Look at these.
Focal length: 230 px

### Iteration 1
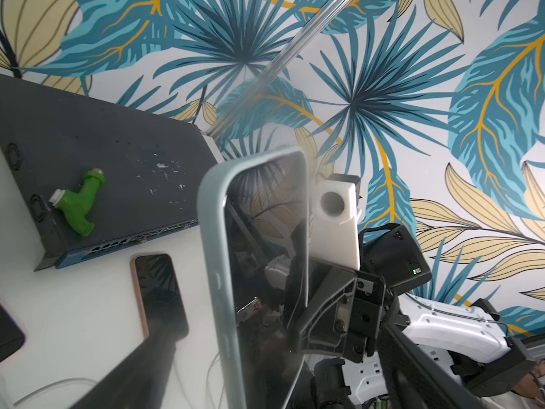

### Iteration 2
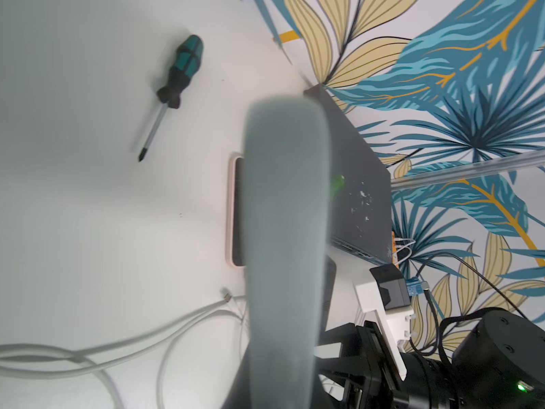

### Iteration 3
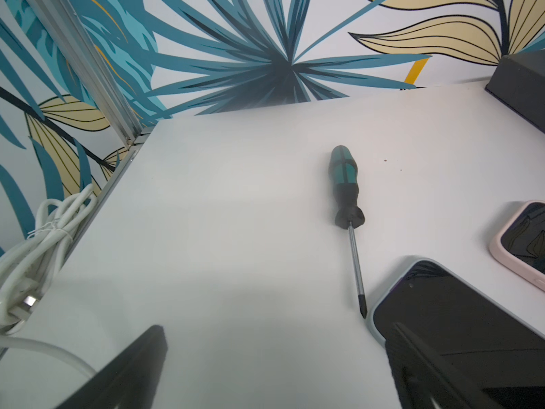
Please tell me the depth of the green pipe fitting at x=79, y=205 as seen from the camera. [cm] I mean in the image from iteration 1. Looks like 31.9 cm.
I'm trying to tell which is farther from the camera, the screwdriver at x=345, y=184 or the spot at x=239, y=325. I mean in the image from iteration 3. I'd go with the screwdriver at x=345, y=184.
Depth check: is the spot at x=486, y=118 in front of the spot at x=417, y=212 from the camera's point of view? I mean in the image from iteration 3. No
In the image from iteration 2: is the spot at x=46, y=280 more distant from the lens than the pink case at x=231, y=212 No
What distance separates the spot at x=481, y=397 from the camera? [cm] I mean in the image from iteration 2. Maybe 19.2 cm.
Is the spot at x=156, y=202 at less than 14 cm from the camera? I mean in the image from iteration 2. No
